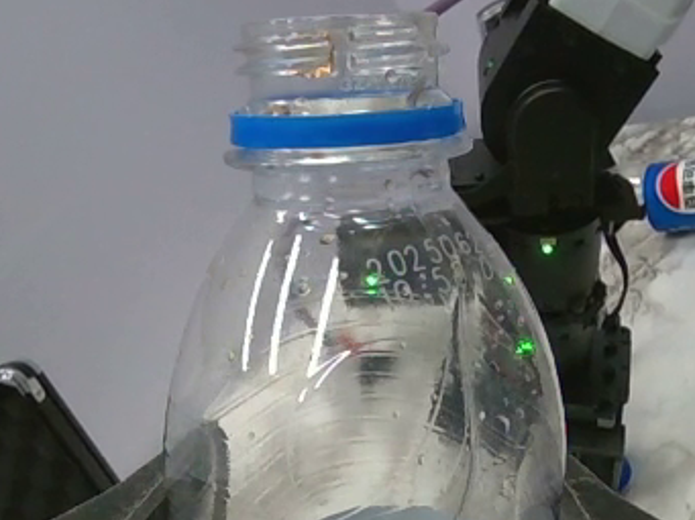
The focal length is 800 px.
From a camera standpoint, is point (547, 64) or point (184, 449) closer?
point (184, 449)

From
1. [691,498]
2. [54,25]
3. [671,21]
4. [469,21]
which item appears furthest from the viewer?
[469,21]

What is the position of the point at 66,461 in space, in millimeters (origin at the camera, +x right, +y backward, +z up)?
(-172, -490, -124)

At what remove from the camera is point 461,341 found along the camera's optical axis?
9.7cm

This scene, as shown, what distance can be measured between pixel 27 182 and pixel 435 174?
2.224 ft

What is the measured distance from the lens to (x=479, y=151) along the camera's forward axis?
0.373 meters

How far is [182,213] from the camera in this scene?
0.812m

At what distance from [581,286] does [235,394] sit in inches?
12.21

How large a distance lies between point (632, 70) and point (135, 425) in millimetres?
599

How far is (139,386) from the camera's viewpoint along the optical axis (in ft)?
2.541

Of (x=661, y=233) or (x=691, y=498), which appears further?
(x=661, y=233)

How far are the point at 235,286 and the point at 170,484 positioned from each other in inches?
1.30

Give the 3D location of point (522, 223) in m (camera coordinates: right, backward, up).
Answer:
(0.078, -0.356, 0.016)

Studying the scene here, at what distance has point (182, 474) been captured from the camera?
104 millimetres

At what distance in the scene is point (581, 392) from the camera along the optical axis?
16.23 inches

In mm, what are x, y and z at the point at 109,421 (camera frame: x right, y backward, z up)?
(-223, -752, -152)

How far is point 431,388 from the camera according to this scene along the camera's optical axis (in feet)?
0.307

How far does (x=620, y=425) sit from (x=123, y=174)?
0.531m

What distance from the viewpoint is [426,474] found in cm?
9.1

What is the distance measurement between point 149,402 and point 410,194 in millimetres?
726

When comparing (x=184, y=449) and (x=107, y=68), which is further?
(x=107, y=68)

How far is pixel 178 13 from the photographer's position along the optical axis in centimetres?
81.6

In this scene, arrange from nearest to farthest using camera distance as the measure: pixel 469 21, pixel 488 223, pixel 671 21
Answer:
pixel 671 21 < pixel 488 223 < pixel 469 21
